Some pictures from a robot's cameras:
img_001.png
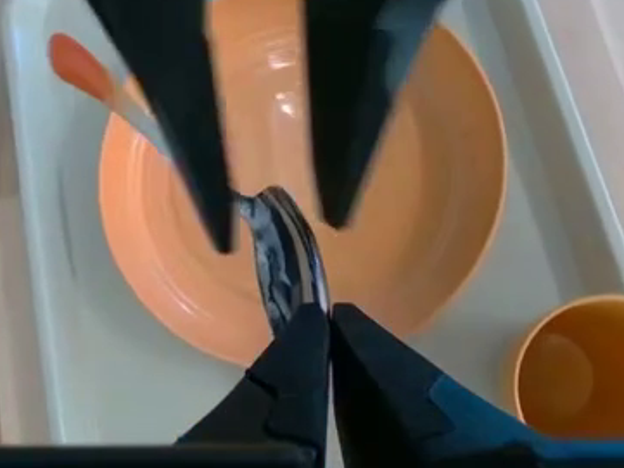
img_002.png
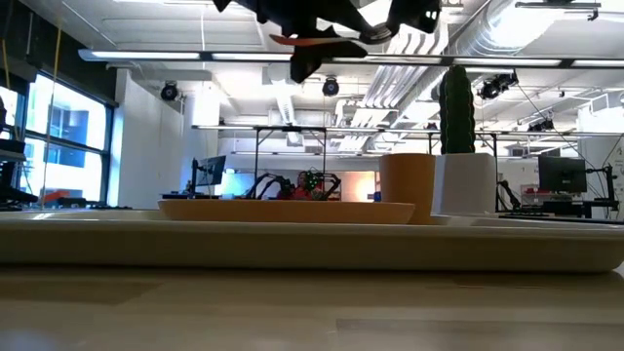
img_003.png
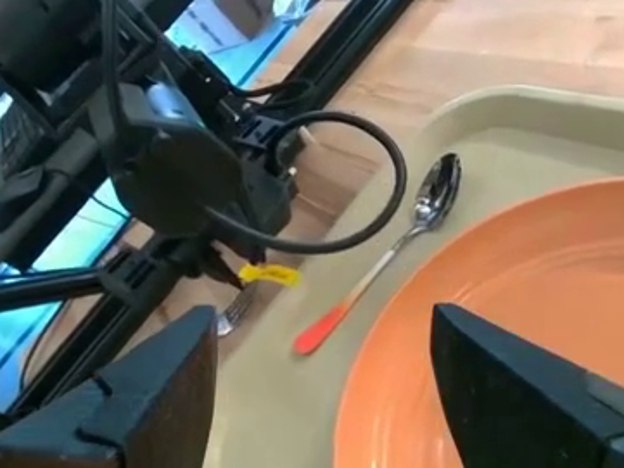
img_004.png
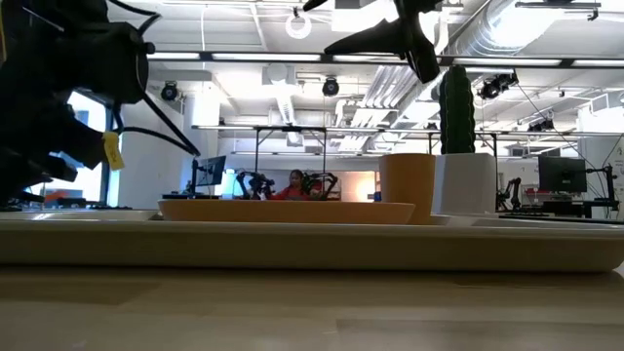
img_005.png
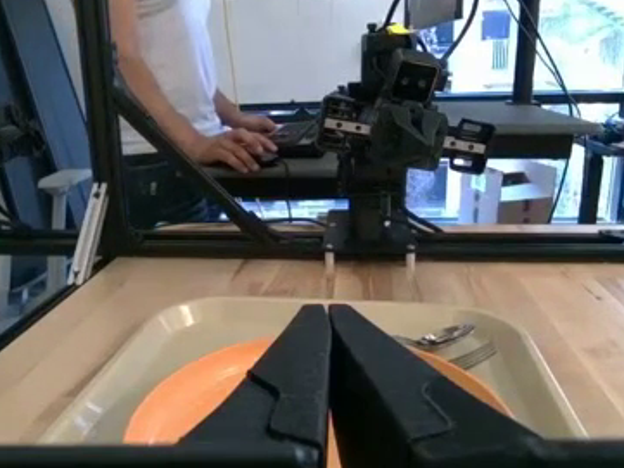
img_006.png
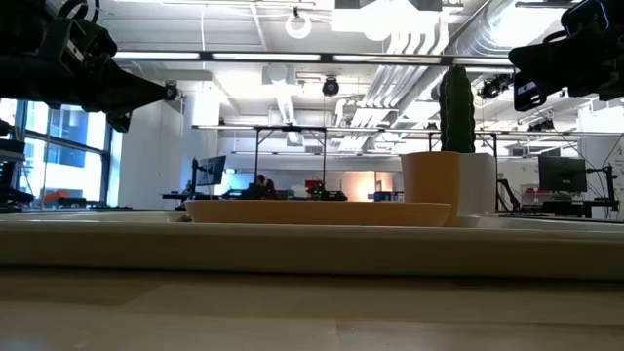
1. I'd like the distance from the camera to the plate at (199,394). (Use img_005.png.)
The depth is 16.5 in.
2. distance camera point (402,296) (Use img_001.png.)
That's 12.9 in.
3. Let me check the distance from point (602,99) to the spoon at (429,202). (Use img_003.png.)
About 4.7 in, straight-line.
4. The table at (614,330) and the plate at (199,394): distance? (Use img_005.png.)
Close to 16.1 in.
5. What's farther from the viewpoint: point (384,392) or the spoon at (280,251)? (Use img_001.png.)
The spoon at (280,251) is further.
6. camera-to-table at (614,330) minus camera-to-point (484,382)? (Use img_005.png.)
The table at (614,330) is farther by 3.7 in.
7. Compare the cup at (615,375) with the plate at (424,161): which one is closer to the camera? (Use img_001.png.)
The cup is closer.
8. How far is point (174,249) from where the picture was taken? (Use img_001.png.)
Looks like 14.2 in.
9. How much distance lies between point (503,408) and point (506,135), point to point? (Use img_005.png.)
Around 27.5 in.
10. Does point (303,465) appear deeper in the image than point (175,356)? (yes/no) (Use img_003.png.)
yes
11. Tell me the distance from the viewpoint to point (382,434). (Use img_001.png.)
Around 2.7 in.
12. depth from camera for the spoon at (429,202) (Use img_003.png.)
Estimated at 15.5 in.
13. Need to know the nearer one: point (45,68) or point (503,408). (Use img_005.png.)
Point (503,408).
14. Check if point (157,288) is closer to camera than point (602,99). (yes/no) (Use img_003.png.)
no
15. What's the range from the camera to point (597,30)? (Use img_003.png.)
It's about 16.0 in away.
